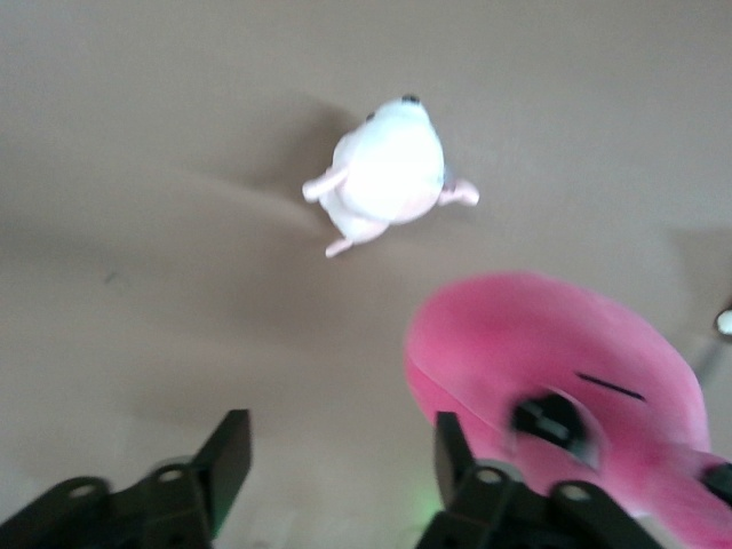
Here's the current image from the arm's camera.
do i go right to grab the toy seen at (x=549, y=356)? Yes.
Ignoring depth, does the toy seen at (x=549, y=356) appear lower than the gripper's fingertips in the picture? No.
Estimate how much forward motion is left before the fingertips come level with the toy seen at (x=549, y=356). Approx. 5.5 inches.
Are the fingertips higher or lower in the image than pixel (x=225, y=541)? Higher.
